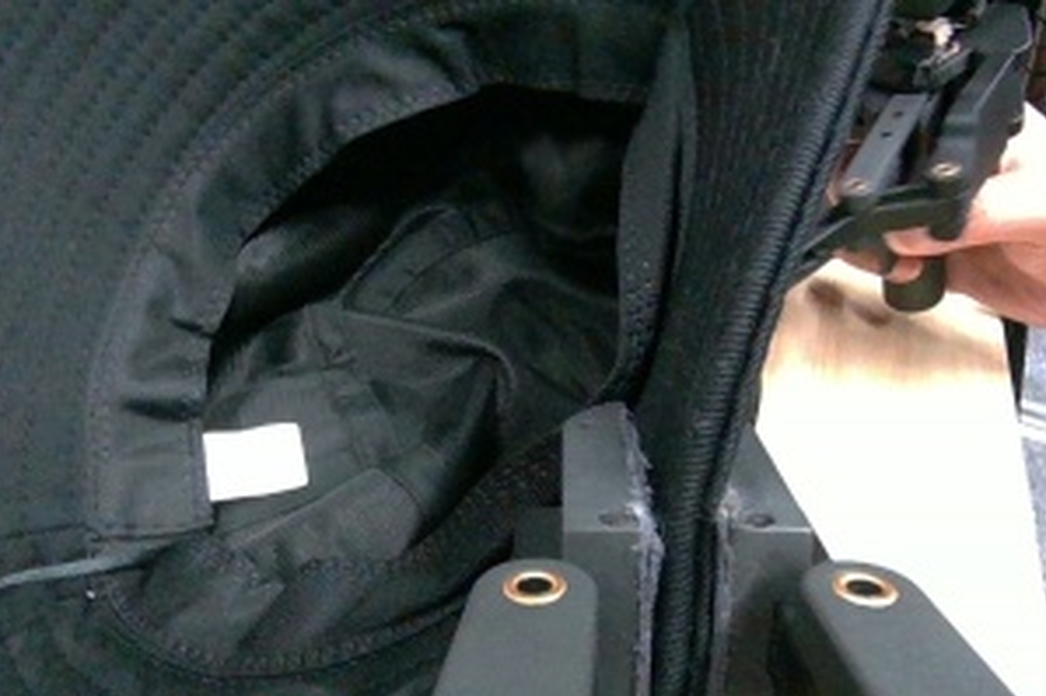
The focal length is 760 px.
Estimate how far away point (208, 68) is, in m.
0.211
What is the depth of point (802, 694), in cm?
6.9
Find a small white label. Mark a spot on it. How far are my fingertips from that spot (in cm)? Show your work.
Where the fingertips would meet: at (649, 470), depth ≈ 11.4 cm
Small white label: at (257, 463), depth ≈ 23.6 cm
Forward = object depth - fingertip depth = 23.6 - 11.4 = 12.2 cm
Right of the fingertips ≈ -11.2 cm
Down from the fingertips ≈ 0.6 cm
Total distance = sqrt(forward^2 + right^2 + down^2) = sqrt(12.2^2 + (-11.2)^2 + 0.6^2) = 16.6 cm
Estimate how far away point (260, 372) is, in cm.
25.9
